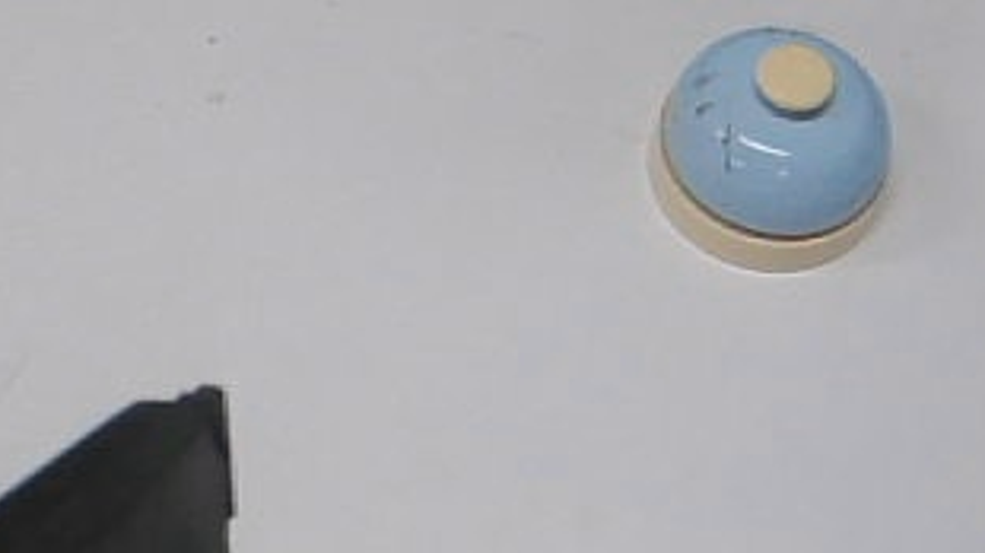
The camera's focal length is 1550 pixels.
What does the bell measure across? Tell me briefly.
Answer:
Probably around 0.059 meters.
